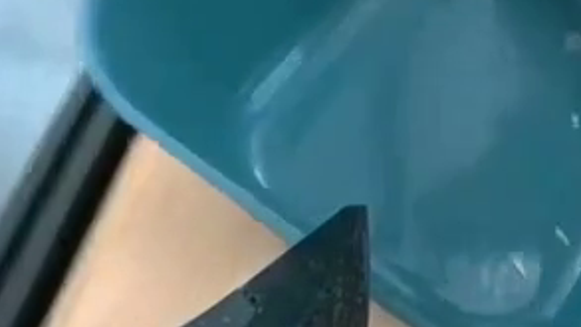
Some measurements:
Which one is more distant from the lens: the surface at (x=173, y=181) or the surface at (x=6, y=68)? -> surface at (x=6, y=68)
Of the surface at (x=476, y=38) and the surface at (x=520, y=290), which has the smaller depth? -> surface at (x=520, y=290)
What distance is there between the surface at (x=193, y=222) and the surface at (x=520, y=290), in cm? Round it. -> 10
